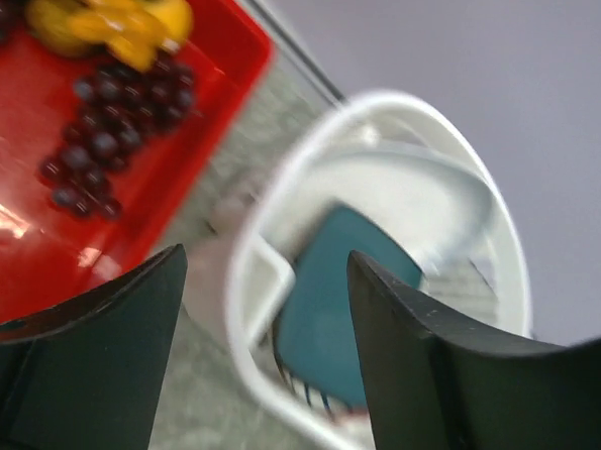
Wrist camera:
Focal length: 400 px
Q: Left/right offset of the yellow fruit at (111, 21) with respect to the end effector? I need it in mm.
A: 118 mm to the left, approximately.
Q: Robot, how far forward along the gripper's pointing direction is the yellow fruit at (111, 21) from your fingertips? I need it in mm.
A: Around 199 mm to go.
